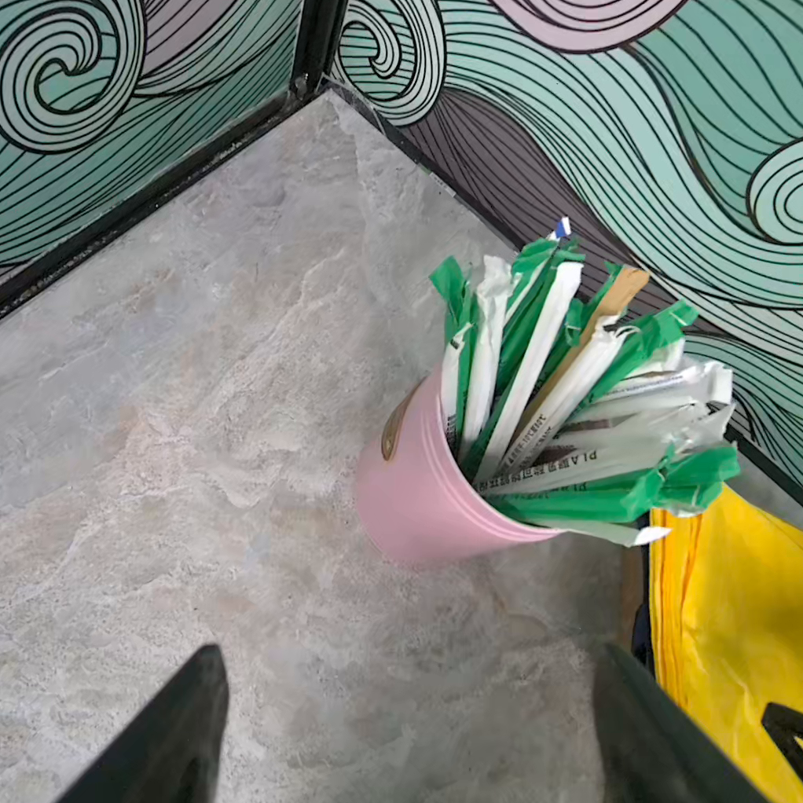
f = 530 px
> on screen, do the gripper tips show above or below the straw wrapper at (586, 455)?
below
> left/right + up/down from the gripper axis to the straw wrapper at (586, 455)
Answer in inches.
right by 4 in; down by 3 in
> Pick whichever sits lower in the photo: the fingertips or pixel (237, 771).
pixel (237, 771)
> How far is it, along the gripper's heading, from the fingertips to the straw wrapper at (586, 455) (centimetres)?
approximately 16 cm
